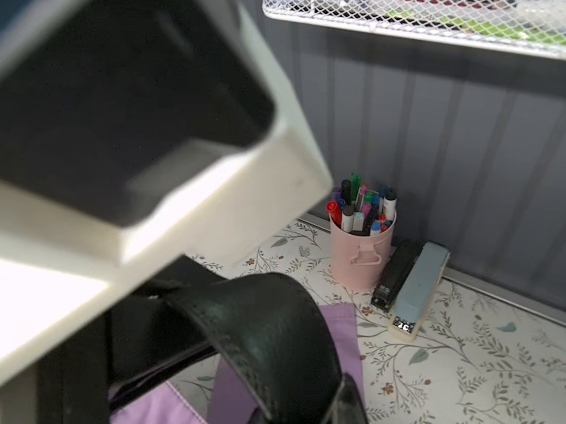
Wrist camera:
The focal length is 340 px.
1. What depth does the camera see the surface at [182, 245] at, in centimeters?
5.6 cm
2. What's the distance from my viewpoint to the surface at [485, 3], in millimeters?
254 mm
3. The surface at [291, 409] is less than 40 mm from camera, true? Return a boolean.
false
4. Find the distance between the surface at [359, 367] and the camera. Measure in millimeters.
431 mm
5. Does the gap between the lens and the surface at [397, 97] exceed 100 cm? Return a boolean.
false
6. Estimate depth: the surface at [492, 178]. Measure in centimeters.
43.0 cm
